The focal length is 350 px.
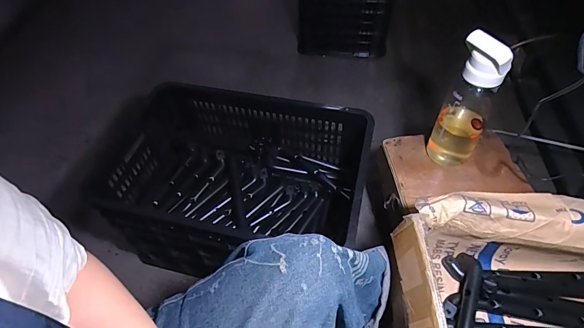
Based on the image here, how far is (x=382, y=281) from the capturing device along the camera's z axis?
57.9cm

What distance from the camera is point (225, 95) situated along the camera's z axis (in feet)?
2.80

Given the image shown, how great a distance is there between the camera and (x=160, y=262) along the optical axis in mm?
864

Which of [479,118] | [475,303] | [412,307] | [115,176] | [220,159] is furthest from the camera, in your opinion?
[220,159]

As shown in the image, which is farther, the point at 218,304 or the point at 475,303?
the point at 475,303

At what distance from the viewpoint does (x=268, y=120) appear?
940 millimetres

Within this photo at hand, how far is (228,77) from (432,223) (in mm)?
1146

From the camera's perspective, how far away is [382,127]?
1.18 metres

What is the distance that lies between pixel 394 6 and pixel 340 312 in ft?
3.64

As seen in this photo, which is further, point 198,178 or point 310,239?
point 198,178

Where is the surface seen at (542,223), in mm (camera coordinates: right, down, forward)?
(379, 90, 526)

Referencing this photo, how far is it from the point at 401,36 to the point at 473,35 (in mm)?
766

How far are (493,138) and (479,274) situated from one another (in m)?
0.37

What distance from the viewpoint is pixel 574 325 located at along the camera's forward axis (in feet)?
1.78

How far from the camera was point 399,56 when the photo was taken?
51.53 inches

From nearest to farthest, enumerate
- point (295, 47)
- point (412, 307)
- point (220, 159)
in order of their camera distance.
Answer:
1. point (412, 307)
2. point (220, 159)
3. point (295, 47)

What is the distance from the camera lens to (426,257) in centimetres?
49.2

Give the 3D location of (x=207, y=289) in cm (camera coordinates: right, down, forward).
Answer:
(-10.3, 15.2, 42.2)

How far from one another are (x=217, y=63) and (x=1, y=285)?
1.35 metres

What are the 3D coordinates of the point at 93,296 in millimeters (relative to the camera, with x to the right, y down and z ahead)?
(-184, 123, 322)

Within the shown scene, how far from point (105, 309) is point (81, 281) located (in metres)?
0.04

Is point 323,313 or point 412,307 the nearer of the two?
point 323,313

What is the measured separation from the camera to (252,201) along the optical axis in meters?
0.81
